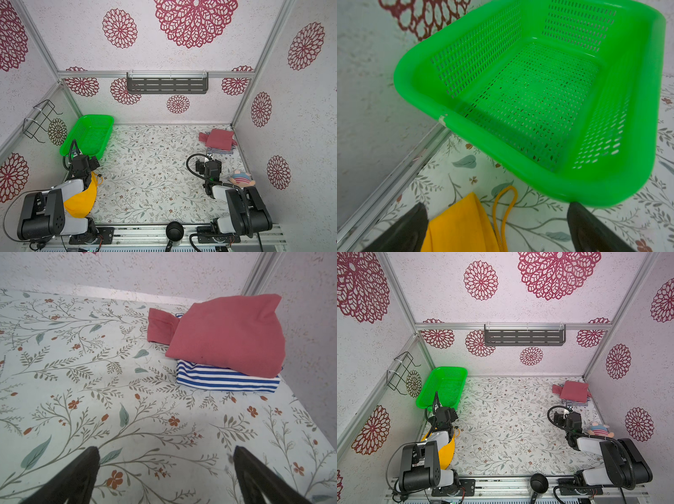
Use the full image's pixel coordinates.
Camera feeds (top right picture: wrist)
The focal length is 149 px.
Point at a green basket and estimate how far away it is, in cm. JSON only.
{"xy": [553, 185], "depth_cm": 9.7}
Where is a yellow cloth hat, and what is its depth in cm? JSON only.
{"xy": [458, 232], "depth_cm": 15.1}
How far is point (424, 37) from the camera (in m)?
0.21
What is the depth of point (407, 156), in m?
0.26
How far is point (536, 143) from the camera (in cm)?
22.1
